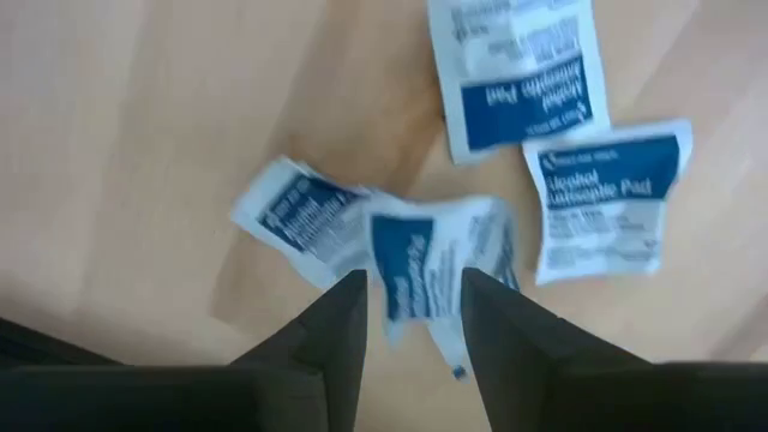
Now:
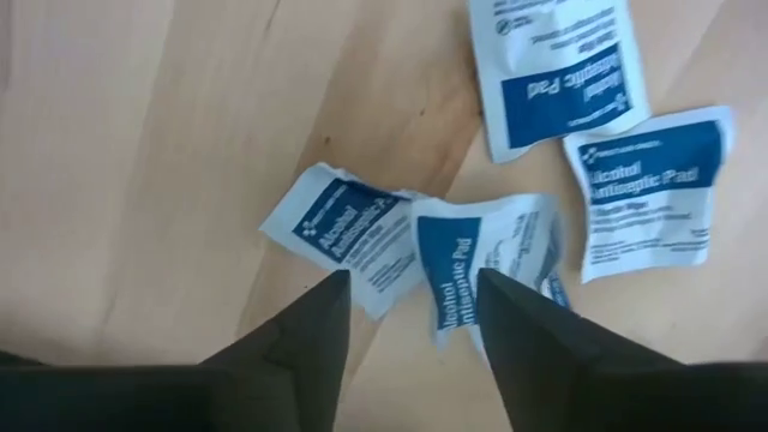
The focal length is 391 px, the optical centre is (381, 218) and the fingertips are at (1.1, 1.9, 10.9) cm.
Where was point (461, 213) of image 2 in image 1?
[416, 213]
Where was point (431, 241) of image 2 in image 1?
[385, 239]
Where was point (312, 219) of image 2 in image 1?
[276, 209]
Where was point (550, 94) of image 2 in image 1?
[509, 101]
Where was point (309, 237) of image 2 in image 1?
[273, 226]
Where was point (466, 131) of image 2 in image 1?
[427, 132]
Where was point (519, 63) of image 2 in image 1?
[478, 69]
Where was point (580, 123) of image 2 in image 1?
[539, 130]
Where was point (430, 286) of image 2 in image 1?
[383, 280]
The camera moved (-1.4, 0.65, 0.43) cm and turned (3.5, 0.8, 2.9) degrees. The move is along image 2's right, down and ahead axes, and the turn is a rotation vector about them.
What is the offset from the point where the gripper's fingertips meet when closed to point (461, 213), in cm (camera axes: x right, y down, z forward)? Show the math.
Match in image 1: (416, 213)
Lens distortion: small
With the camera's turn undone = (416, 213) rotated by (-3.5, -0.8, -2.9) degrees = (411, 235)
Disparity in x = 411 - 461 = -50 px
Pixels from centre = 411 - 381 = 30 px
Depth = (focal length * move right - pixels from centre * move ahead) / disparity = (391 * (-1.4) - 30 * 0.43) / (-50) = (-547.4 - 12.9) / (-50) = -560.3 / (-50) = 11.2 cm
Right of the camera = (x - centre x) * depth / focal length = (461 - 381) * 11.2 / 391 = 2.3 cm
Down from the camera = (y - centre y) * depth / focal length = (213 - 218) * 11.2 / 391 = -0.1 cm
From the fingertips = (right, down, depth) - fingertips = (2.3, -0.1, 11.2) - (1.1, 1.9, 10.9) = (1.2, -2.0, 0.3) cm
Would the fingertips close on that exact spot? maybe
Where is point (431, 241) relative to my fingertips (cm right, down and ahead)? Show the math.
Match in image 1: (385, 239)
Lens distortion: small
With the camera's turn undone = (385, 239) rotated by (-3.5, -0.8, -2.9) degrees = (381, 263)
Disparity in x = 381 - 431 = -50 px
Pixels from centre = 381 - 381 = 0 px
Depth = (focal length * move right - pixels from centre * move ahead) / disparity = (391 * (-1.4) - 0 * 0.43) / (-50) = (-547.4 - 0) / (-50) = -547.4 / (-50) = 10.9 cm
Right of the camera = (x - centre x) * depth / focal length = (431 - 381) * 10.9 / 391 = 1.4 cm
Down from the camera = (y - centre y) * depth / focal length = (241 - 218) * 10.9 / 391 = 0.6 cm
From the fingertips = (right, down, depth) - fingertips = (1.4, 0.6, 10.9) - (1.1, 1.9, 10.9) = (0.3, -1.3, 0.0) cm
Would the fingertips close on that exact spot? maybe
